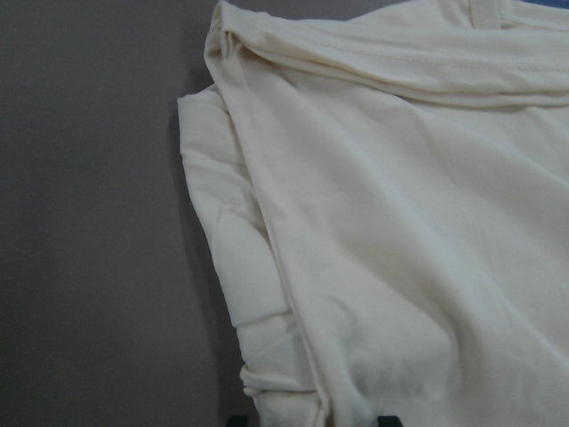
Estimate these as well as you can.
A string stretched from point (155, 350) to point (7, 311) would measure 61 millimetres.
The distance between the lens and point (295, 92) is 200 millimetres.
Point (163, 27) lies at a distance from point (316, 88) of about 86 millimetres.
The distance from point (295, 92) to point (263, 267) is 87 millimetres.
